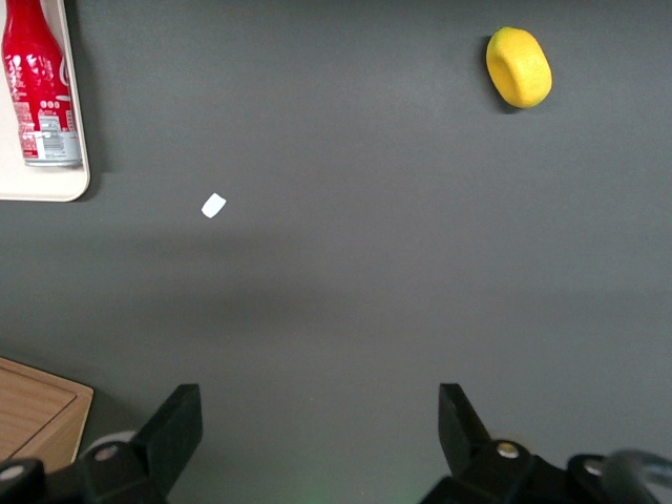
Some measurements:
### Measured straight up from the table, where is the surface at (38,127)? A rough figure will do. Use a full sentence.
Measured up from the table, the surface at (38,127) is at 4 centimeters.

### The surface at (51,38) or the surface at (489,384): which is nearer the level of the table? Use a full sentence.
Of the surface at (51,38) and the surface at (489,384), the surface at (489,384) is lower.

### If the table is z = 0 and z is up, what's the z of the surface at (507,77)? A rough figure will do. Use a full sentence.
Measured up from the table, the surface at (507,77) is at 3 centimeters.

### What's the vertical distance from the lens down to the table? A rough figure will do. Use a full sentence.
The lens's height over the table is 48 centimeters.

